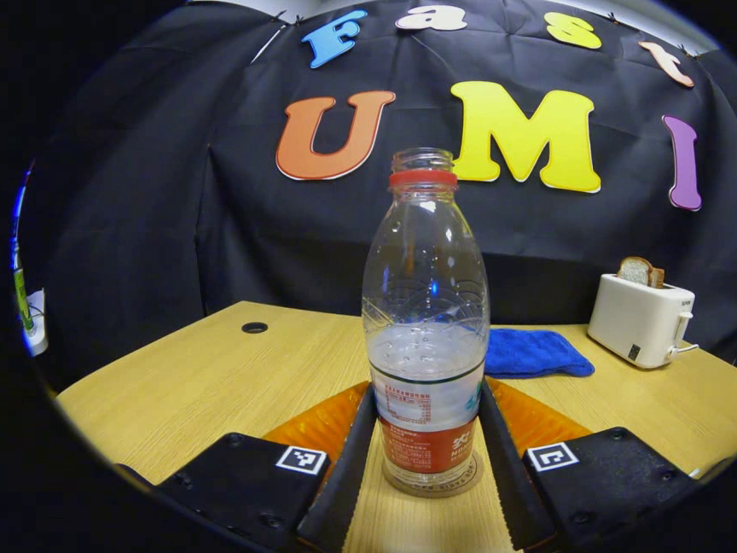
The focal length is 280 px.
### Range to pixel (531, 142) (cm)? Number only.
40.4

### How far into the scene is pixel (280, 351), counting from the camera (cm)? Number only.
39.6

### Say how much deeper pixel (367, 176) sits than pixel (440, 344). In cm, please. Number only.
42.0

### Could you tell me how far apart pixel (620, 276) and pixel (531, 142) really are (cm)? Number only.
35.0

